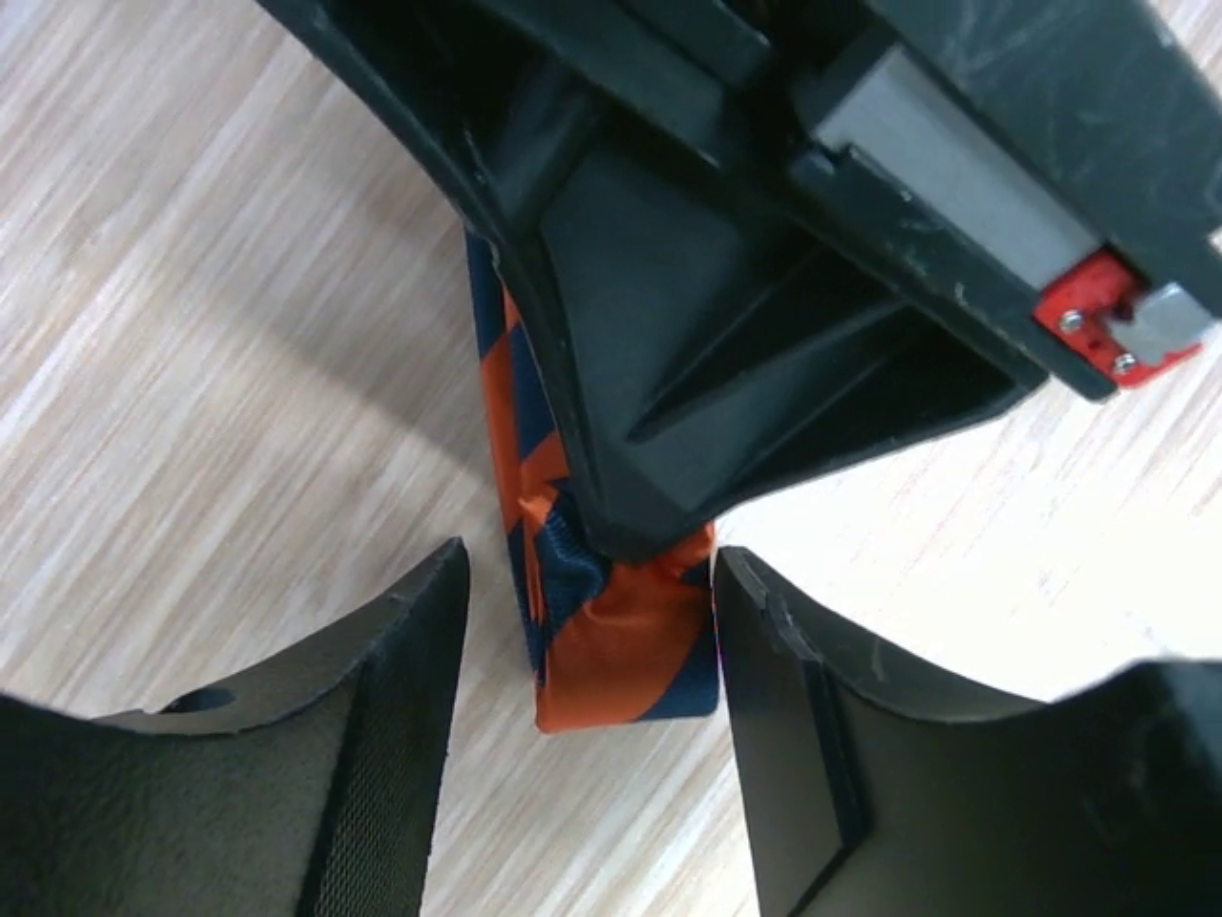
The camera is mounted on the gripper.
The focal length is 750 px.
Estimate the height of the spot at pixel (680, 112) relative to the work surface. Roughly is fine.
Its height is 0.09 m.
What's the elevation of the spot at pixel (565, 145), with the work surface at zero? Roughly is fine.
Its height is 0.09 m.
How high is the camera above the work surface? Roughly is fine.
It's 0.15 m up.
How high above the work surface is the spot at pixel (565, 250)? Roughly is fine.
It's 0.07 m up.
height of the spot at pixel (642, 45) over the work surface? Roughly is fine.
Its height is 0.10 m.
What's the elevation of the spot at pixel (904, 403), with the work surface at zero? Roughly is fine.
It's 0.06 m up.
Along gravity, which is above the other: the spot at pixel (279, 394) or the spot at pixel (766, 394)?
It's the spot at pixel (766, 394).
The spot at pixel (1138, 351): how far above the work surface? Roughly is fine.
It's 0.09 m up.
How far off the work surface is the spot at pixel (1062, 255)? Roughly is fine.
It's 0.09 m up.
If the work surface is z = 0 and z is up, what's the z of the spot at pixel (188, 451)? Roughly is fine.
It's 0.00 m up.
